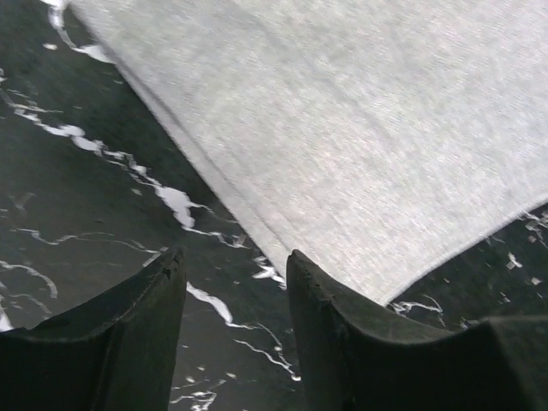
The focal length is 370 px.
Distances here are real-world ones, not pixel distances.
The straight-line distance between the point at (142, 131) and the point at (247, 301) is 4.7 inches.
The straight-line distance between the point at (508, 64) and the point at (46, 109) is 9.3 inches.
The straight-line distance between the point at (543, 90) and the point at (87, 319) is 10.2 inches.
